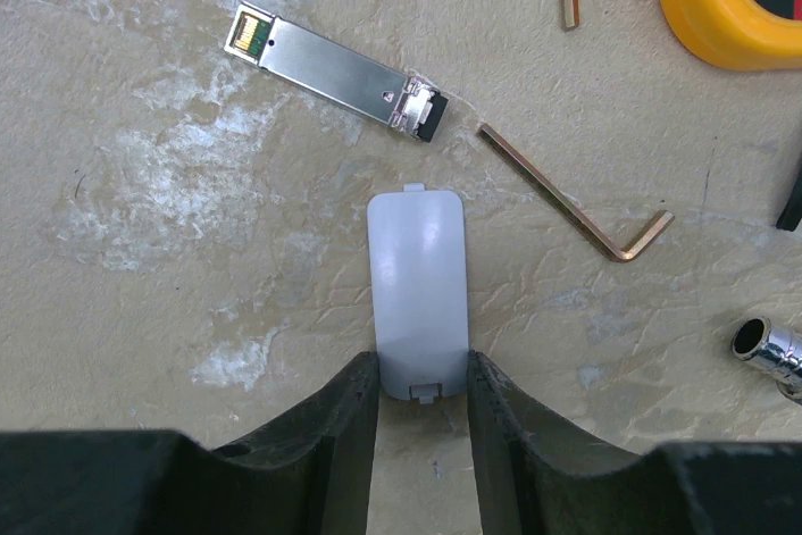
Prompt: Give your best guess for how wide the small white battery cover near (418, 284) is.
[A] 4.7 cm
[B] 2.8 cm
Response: [B] 2.8 cm

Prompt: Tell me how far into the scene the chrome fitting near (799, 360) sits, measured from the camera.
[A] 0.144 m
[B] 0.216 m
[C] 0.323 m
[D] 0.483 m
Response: [A] 0.144 m

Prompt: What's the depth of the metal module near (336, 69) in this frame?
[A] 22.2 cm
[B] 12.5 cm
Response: [B] 12.5 cm

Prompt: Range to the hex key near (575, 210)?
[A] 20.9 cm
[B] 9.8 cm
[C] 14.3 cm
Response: [C] 14.3 cm

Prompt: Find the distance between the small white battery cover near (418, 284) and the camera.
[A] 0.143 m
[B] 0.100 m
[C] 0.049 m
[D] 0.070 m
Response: [A] 0.143 m

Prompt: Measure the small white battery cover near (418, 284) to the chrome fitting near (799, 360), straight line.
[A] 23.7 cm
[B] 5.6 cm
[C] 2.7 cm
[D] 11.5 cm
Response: [D] 11.5 cm

